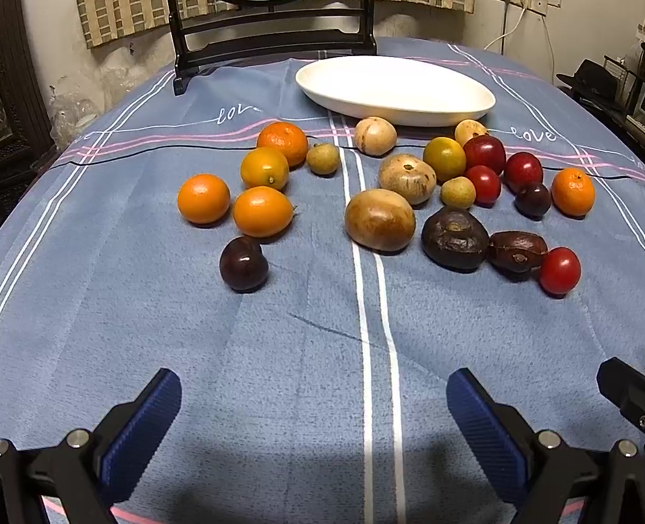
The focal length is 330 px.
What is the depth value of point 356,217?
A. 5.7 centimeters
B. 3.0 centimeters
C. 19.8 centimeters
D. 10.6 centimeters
C.
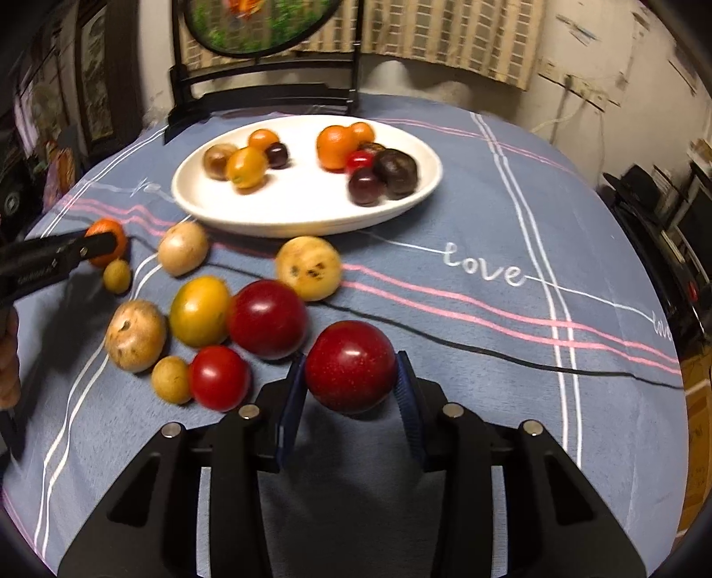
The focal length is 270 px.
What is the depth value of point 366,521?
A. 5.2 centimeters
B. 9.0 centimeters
B.
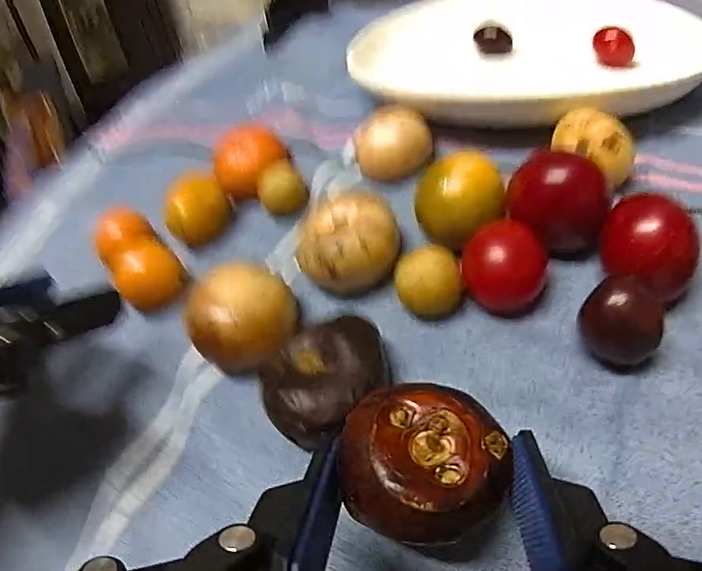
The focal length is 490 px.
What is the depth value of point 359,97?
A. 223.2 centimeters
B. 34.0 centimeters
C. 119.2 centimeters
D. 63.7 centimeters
B.
